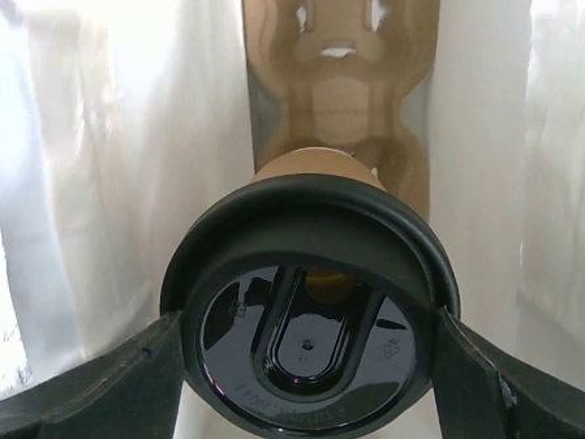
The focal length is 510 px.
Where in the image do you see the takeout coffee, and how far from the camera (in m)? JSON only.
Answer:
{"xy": [305, 345], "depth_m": 0.144}

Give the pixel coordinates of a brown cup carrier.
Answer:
[340,30]

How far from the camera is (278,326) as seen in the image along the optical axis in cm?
14.0

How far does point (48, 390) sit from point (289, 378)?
0.245 ft

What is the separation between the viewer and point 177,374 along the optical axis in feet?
0.44

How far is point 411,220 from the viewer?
0.14 m

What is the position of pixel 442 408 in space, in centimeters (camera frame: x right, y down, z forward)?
(3.9, 4.9, 12.8)

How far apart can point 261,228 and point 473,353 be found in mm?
60

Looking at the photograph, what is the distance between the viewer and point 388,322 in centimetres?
13.5

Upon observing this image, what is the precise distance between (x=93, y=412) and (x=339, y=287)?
0.230 ft

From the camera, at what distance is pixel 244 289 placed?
135 millimetres

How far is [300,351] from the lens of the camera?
0.473ft

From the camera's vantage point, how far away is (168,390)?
12.5cm

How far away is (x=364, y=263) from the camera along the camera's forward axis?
125mm

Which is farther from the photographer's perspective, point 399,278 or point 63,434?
point 399,278

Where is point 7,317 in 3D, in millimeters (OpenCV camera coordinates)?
(-183, 63, 330)

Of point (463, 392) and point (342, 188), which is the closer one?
point (463, 392)

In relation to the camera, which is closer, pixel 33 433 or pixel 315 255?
pixel 33 433
